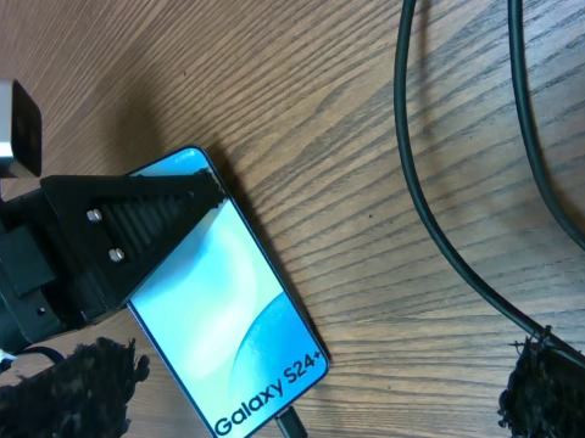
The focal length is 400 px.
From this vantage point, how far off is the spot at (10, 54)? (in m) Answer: About 0.366 m
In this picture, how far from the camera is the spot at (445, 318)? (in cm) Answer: About 18.8 cm
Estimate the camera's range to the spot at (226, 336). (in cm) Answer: About 23.2 cm
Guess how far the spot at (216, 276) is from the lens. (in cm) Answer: About 23.3 cm
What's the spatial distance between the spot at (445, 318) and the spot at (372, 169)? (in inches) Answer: About 3.2 in
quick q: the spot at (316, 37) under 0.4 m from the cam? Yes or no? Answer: Yes
